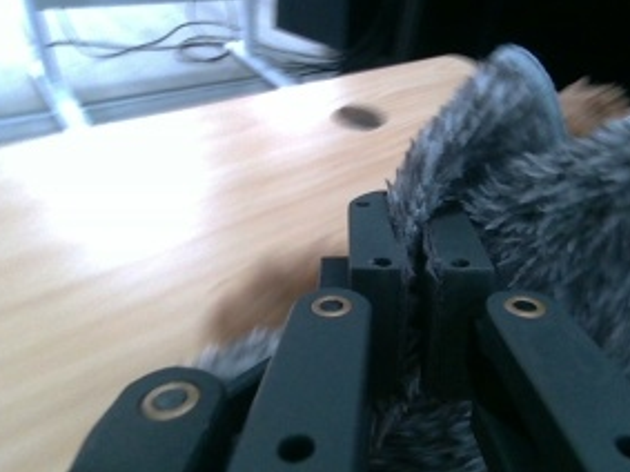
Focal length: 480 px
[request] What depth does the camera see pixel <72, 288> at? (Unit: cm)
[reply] Approx. 28.9 centimetres
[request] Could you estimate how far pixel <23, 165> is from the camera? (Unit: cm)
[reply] Approx. 37.2 centimetres
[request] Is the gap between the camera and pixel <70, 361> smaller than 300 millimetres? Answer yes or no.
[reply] Yes
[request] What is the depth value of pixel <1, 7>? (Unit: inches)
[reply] Approx. 70.4 inches
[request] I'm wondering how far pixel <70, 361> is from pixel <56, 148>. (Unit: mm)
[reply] Approx. 205 millimetres
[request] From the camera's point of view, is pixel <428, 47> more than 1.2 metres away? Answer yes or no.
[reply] Yes
